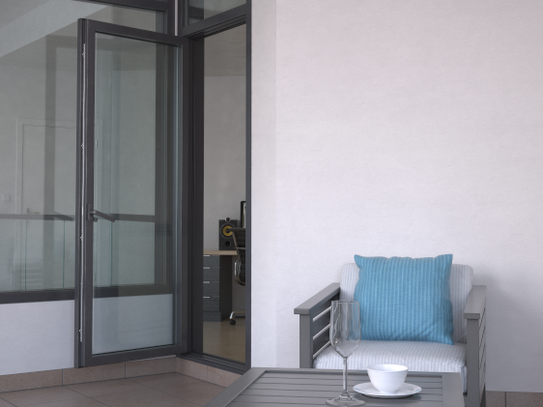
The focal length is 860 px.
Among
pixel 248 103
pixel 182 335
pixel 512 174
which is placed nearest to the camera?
pixel 512 174

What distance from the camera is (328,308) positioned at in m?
4.58

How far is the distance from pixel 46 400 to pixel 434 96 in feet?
8.72

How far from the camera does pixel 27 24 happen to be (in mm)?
5128

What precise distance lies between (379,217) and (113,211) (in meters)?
1.63

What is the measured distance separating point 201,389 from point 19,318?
1.12m

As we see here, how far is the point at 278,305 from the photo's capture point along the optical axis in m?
4.63

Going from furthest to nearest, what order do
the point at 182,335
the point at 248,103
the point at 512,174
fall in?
the point at 182,335 > the point at 248,103 > the point at 512,174

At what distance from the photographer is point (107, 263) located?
511 cm

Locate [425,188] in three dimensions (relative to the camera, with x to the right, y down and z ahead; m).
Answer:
(0.81, -0.08, 4.49)

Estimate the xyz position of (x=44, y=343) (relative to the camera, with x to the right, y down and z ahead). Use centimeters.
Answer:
(-133, 82, 510)

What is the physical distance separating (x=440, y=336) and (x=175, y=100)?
2428 mm

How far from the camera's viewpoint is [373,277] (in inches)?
162

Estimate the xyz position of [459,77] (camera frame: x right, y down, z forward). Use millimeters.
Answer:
(989, -661, 4461)

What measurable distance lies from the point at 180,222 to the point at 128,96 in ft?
2.81

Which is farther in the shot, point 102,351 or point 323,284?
point 102,351

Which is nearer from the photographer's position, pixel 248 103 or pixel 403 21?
pixel 403 21

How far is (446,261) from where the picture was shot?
409 centimetres

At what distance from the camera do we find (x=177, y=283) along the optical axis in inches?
215

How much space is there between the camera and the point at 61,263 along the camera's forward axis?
5.23 m

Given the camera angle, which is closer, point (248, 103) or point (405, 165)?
point (405, 165)

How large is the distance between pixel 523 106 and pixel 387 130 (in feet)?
2.33

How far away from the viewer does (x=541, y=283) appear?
172 inches
